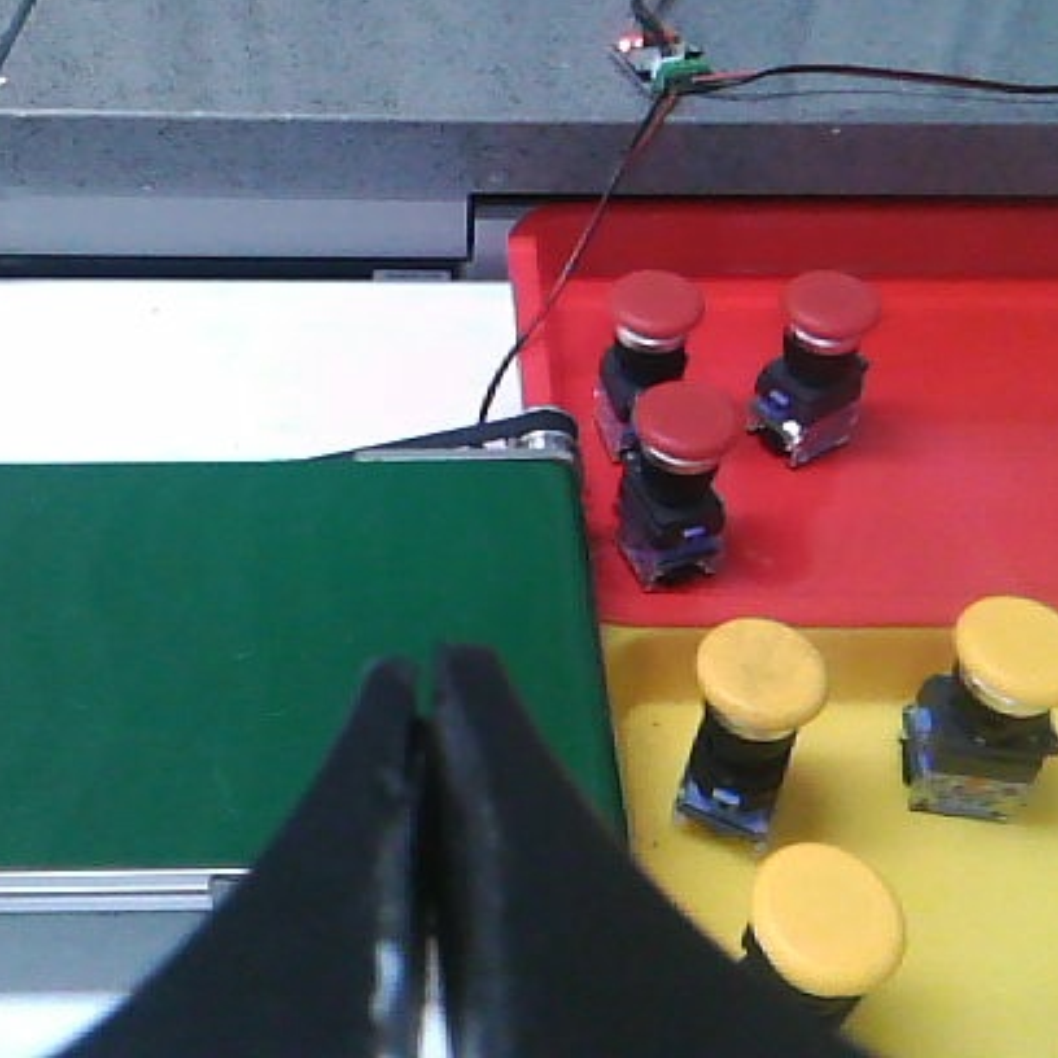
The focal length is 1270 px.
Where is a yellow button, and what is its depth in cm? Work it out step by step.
Pixel: (825, 916)
Edge pixels: (750, 920), (901, 920)
Apparent size = 901 - 750 = 151 px
Physical size ≈ 3.6 cm
Distance = focal length · physical size / apparent size = 1270 · 3.6 / 151 = 30.3 cm
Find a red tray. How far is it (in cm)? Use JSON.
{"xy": [1051, 449], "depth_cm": 54.4}
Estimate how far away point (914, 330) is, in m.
0.603
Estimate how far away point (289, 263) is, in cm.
63.7
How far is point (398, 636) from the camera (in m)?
0.389
